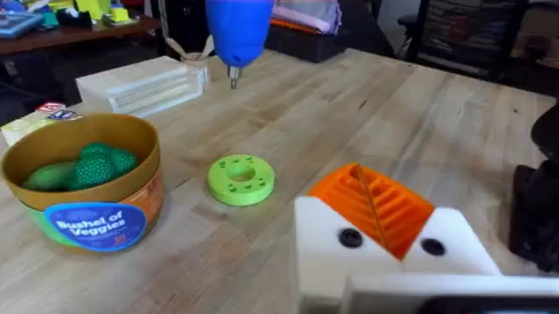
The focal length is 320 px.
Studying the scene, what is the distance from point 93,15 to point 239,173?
1334 mm

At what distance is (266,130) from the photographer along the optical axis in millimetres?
559

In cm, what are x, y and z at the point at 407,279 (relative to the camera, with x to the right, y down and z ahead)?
(3.5, 3.3, 8.7)

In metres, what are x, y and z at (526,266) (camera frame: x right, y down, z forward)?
(0.274, 0.122, 0.356)

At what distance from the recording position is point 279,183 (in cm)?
44.5

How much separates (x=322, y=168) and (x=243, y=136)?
0.481ft

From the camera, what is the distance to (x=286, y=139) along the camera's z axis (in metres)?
0.536

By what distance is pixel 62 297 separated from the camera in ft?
0.959

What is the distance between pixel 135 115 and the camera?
1.822 feet

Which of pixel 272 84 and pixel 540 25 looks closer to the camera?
pixel 272 84

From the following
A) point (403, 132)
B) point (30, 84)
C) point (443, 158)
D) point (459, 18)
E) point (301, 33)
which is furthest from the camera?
point (459, 18)

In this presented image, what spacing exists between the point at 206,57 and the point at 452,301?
2.170ft

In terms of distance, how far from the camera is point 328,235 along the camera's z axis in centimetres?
11.6

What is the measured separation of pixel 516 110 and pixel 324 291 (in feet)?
2.603

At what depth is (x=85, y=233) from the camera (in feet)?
0.966

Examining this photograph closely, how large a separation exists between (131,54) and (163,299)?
9.923 feet

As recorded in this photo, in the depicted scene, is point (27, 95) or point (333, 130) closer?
point (333, 130)

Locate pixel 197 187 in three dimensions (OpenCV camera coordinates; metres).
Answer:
(-0.109, 0.041, 0.427)

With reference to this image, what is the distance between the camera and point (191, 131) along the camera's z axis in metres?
0.537

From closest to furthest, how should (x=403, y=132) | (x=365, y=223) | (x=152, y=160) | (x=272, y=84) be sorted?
1. (x=365, y=223)
2. (x=152, y=160)
3. (x=403, y=132)
4. (x=272, y=84)

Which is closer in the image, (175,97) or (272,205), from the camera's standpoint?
(272,205)

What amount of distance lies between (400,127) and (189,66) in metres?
0.424

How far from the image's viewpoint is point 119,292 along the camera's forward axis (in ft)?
0.984
